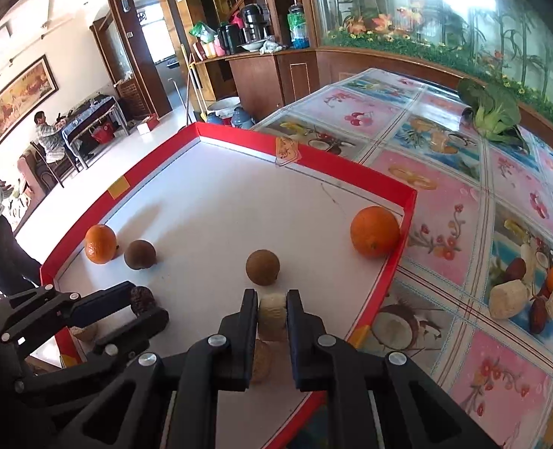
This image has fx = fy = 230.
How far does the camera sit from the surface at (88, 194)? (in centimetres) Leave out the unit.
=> 189.9
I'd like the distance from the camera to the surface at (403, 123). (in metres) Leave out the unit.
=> 0.279
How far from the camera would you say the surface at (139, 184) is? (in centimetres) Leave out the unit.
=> 23.3
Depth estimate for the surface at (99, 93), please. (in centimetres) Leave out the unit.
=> 290.3
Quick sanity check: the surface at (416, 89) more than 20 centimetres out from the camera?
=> yes
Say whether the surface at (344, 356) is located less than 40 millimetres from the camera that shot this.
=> no
